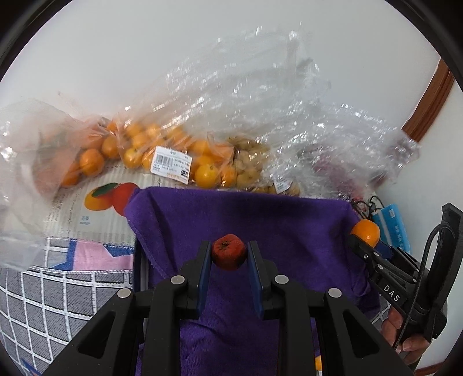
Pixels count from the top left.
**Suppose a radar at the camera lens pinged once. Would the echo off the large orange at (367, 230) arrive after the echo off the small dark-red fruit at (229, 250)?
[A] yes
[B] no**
A

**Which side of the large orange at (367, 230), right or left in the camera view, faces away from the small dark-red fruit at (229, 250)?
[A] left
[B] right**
B

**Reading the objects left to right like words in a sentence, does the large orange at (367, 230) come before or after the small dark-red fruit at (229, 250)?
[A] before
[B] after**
B

